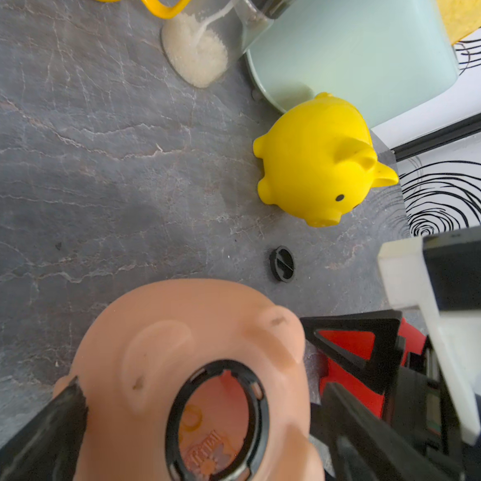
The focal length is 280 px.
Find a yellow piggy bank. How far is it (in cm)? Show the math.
Pixel: (321, 164)
Edges: (282, 115), (348, 212)
Apparent span = sqrt((348 - 282)^2 + (212 - 115)^2) = 117 px
Physical span ≈ 10.9 cm
Distance from the camera = focal length * physical span / apparent span = 280 * 10.9 / 117 = 26.1 cm
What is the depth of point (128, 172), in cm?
20.4
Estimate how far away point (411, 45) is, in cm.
25.7
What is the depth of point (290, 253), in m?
0.307
